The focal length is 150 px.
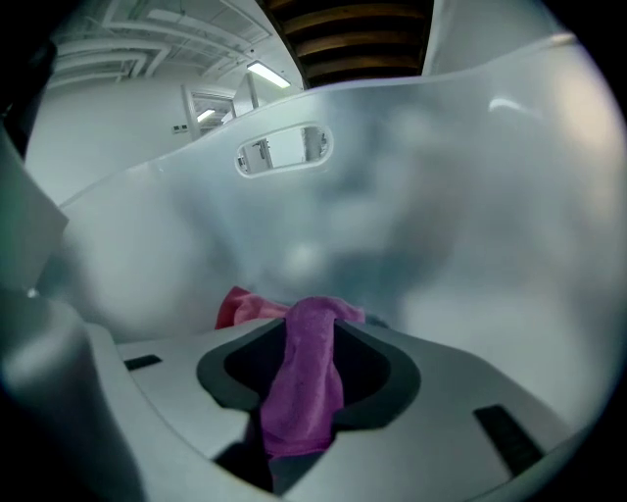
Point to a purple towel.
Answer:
[306, 383]

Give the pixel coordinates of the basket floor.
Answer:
(411, 266)

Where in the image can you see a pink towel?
(243, 307)

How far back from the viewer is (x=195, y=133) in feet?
4.140
